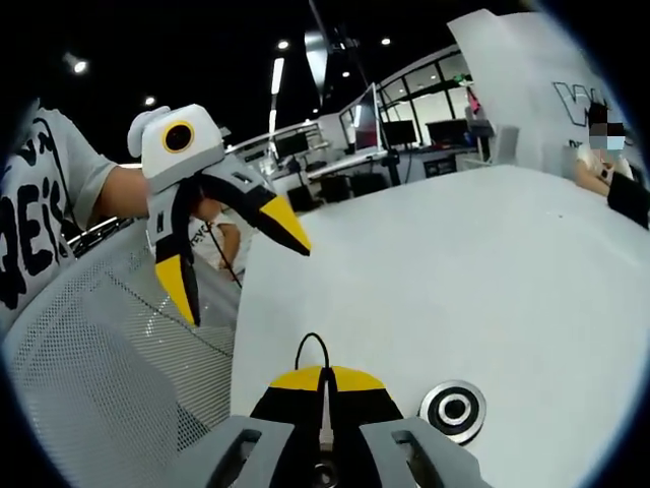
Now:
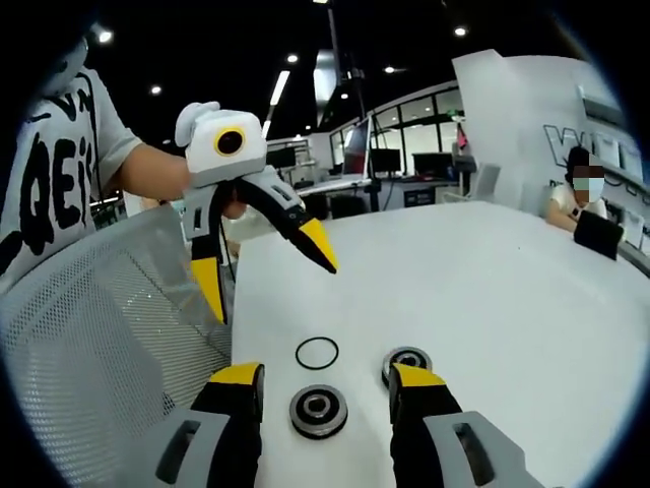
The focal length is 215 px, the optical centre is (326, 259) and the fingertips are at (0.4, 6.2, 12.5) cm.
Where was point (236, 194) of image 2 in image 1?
[202, 191]
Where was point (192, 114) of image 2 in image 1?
[142, 120]
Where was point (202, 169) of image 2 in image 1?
[157, 172]
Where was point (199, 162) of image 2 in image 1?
[153, 166]
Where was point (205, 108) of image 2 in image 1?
[157, 111]
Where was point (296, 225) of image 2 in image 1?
[257, 207]
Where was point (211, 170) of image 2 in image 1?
[167, 171]
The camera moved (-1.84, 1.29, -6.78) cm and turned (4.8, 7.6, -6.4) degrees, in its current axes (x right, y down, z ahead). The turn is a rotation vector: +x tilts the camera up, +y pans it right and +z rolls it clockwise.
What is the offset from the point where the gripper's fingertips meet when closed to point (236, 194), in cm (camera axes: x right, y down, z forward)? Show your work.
Match in image 1: (202, 191)
Lens distortion: too large to triangulate
Estimated depth ≈ 20.7 cm
Right of the camera ≈ -9.6 cm
Down from the camera ≈ -6.8 cm
From the fingertips = (right, down, depth) - fingertips = (-9.6, -6.8, 20.7) - (0.4, 6.2, 12.5) = (-10.0, -13.0, 8.2) cm
If I closed now, would that point be between the fingertips? no
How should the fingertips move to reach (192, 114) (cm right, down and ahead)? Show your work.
Match in image 1: (142, 120)
Lens distortion: too large to triangulate
Estimated depth ≈ 14.3 cm
Right of the camera ≈ -13.1 cm
Down from the camera ≈ -14.1 cm
From the fingertips = (right, down, depth) - fingertips = (-13.1, -14.1, 14.3) - (0.4, 6.2, 12.5) = (-13.5, -20.3, 1.8) cm
If I closed now, would that point be between the fingertips? no
